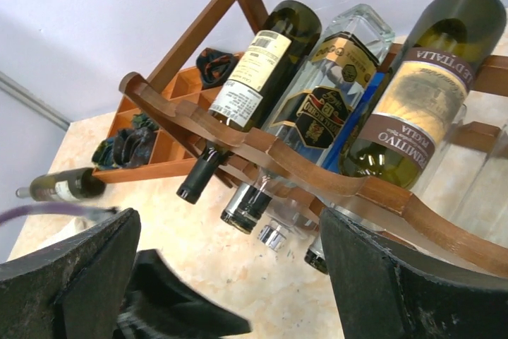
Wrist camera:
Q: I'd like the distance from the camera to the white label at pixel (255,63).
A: 37.9 centimeters
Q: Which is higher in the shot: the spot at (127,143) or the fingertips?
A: The spot at (127,143)
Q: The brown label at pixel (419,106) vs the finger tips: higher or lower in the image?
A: Higher
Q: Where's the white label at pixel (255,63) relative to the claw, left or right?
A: Right
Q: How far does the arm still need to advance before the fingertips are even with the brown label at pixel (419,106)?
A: 12.6 centimeters
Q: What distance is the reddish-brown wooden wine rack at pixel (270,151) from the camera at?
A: 22.2 centimeters
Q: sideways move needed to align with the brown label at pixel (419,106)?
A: 15.8 centimeters to the right
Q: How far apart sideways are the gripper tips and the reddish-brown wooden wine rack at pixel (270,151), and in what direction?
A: 2.8 centimeters to the right
